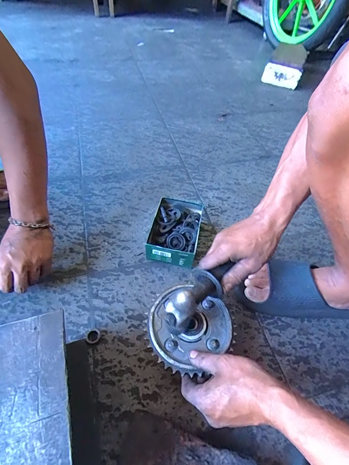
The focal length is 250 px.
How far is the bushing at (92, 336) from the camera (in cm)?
42.0
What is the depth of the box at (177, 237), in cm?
55.2
